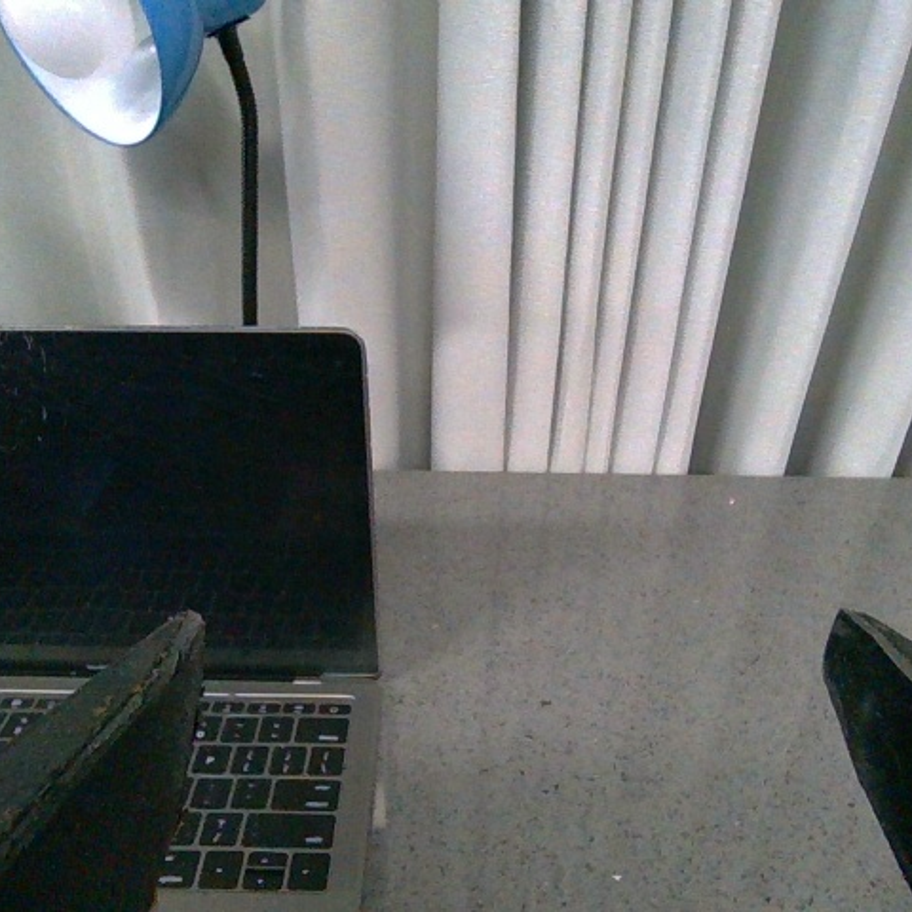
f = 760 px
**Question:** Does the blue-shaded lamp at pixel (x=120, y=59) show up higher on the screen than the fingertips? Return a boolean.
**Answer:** true

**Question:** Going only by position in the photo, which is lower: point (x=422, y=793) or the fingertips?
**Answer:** point (x=422, y=793)

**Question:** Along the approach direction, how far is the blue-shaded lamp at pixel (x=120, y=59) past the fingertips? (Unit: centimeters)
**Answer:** 32.2 cm

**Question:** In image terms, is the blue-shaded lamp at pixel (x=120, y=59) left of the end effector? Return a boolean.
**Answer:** true

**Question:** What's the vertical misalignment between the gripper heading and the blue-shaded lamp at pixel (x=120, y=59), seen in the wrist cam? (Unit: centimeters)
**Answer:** 5.8 cm up

